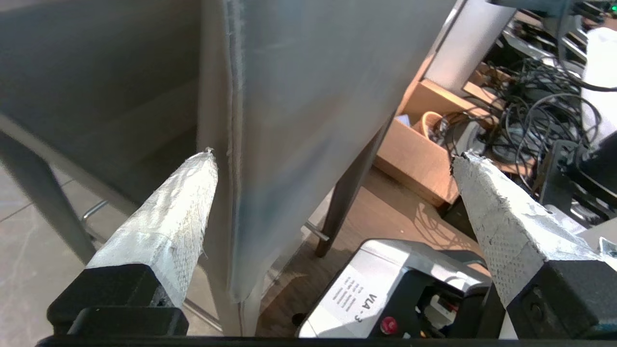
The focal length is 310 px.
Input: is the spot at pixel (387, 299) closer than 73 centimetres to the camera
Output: yes
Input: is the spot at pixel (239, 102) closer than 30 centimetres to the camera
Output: yes
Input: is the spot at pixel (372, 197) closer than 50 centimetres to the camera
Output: no
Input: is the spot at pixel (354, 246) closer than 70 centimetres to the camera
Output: no
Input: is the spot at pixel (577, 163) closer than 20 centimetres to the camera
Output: no
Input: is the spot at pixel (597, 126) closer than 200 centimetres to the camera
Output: yes
